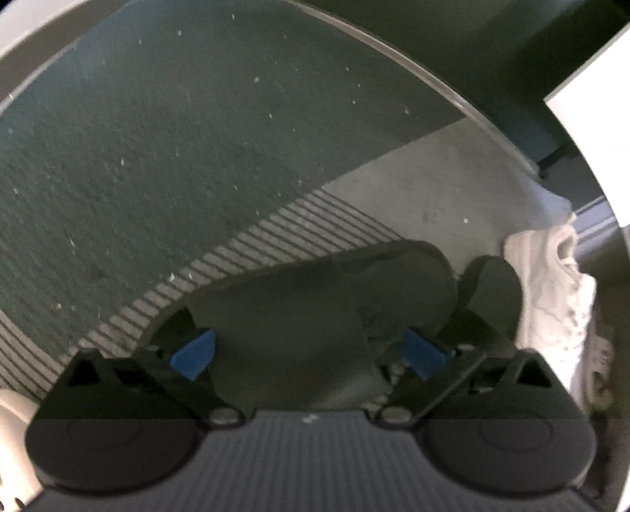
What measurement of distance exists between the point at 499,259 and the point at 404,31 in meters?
0.504

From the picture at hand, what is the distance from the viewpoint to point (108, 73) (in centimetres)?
22.6

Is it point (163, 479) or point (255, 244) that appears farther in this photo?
point (255, 244)

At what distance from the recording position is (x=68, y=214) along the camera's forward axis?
0.570 feet

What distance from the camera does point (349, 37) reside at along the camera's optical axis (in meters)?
0.434

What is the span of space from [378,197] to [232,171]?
15.0 cm

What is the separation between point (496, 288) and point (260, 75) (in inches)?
14.69

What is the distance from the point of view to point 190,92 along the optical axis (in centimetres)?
25.7

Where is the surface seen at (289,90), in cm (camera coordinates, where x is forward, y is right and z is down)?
(31.1, -3.1, -21.0)

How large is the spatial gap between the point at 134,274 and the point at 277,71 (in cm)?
30.2

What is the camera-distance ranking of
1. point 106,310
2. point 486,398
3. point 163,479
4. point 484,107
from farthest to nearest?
point 484,107
point 106,310
point 486,398
point 163,479

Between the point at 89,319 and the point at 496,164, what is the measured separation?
633mm

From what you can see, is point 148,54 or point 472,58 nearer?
point 148,54

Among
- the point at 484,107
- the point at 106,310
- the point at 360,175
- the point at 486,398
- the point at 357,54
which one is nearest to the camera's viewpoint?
the point at 486,398

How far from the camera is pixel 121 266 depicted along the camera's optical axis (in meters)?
0.182

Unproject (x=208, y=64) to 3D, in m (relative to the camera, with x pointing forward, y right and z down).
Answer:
(0.282, -0.132, -0.244)

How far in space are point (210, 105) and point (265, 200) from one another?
131 mm

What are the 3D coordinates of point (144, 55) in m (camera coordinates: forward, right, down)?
(0.252, -0.217, -0.264)

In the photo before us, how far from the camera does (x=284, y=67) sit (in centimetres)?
32.6

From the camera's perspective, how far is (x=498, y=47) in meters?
0.387

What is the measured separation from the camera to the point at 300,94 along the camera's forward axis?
315 millimetres

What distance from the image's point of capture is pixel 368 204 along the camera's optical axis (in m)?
0.289

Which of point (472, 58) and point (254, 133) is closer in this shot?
point (254, 133)
